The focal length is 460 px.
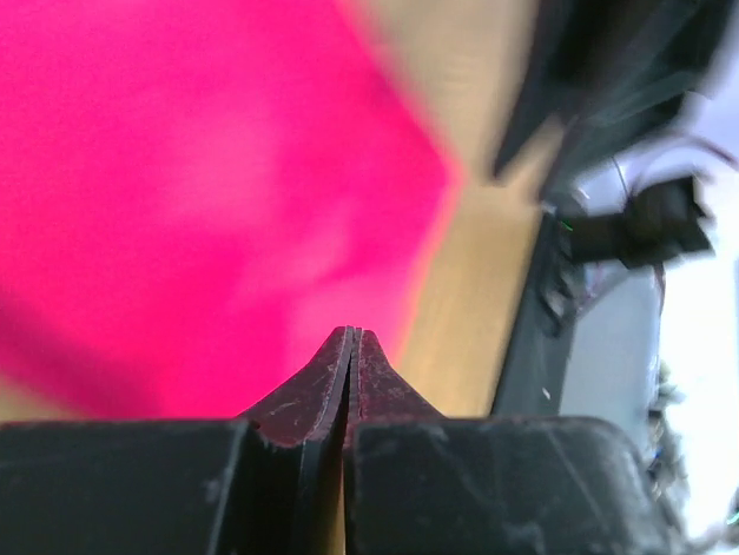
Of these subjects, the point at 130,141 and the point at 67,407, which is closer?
the point at 67,407

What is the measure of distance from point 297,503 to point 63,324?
147 millimetres

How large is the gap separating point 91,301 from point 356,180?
16.5cm

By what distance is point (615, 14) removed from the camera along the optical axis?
0.17 m

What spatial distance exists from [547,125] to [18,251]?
21.6cm

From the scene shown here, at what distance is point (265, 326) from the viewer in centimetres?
22.6

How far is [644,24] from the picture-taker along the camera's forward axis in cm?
16.0

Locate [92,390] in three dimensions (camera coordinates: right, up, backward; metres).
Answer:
(-0.101, -0.041, -0.167)

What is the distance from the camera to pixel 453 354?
352mm

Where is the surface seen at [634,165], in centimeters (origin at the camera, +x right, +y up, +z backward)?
(43.2, 18.2, -74.5)

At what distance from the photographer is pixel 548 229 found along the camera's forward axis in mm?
504

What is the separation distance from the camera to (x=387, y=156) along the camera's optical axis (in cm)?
31.3

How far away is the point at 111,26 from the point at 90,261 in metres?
0.10

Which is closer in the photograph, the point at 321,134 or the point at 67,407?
the point at 67,407

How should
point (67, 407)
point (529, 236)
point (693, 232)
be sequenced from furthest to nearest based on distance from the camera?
point (529, 236) → point (693, 232) → point (67, 407)

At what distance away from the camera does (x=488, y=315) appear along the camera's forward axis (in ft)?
1.31

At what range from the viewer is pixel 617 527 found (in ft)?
0.10

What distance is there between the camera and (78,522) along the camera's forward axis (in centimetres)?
2.9

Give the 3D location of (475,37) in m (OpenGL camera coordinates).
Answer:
(0.099, 0.225, -0.432)

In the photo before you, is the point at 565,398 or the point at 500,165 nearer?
the point at 500,165

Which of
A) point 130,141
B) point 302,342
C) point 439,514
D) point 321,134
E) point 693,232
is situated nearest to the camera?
point 439,514

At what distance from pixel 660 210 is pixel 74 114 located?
46.9 centimetres

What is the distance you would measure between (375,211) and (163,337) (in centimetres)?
15.6
